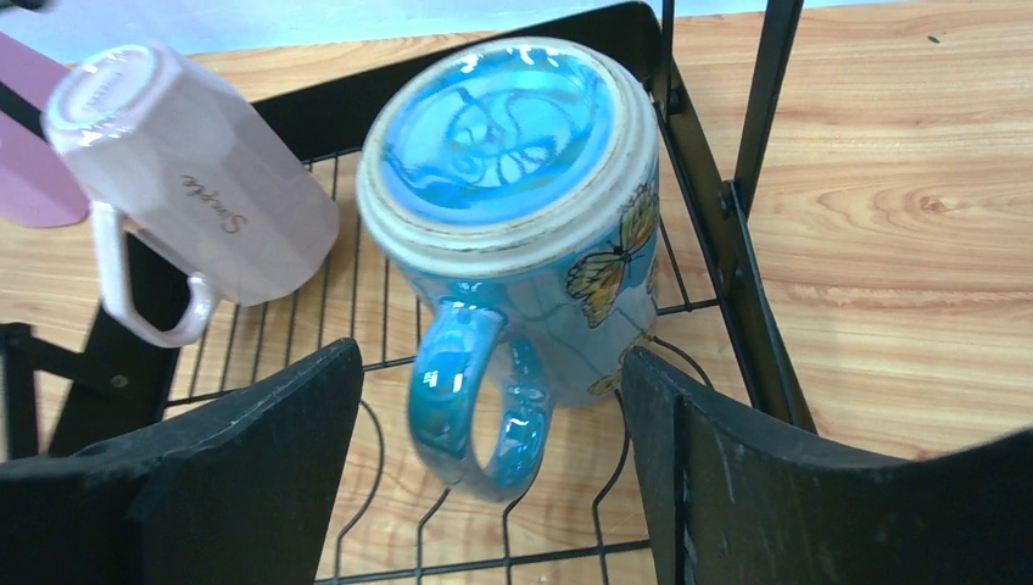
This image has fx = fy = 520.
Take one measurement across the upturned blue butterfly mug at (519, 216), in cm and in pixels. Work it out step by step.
Physical size ~ 12.0 cm
Opposite edges: (480, 45), (562, 404)
Apparent size = sqrt((562 - 480)**2 + (404 - 45)**2) = 368 px
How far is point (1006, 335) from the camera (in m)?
0.214
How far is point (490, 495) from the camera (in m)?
0.155
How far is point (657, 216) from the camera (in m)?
0.151
